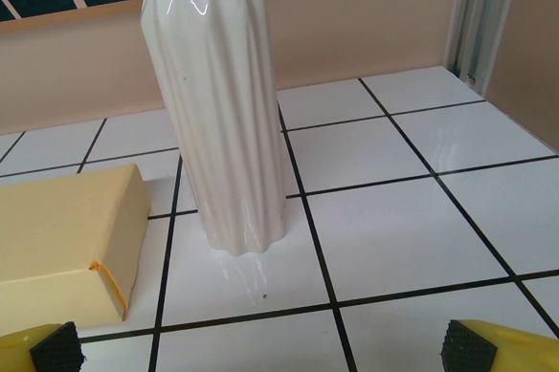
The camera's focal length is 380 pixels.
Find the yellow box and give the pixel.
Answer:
(x=33, y=239)
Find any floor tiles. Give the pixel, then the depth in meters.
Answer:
(x=396, y=248), 0.233 metres
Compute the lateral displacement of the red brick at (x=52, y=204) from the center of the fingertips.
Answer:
There isn't a red brick in this view.
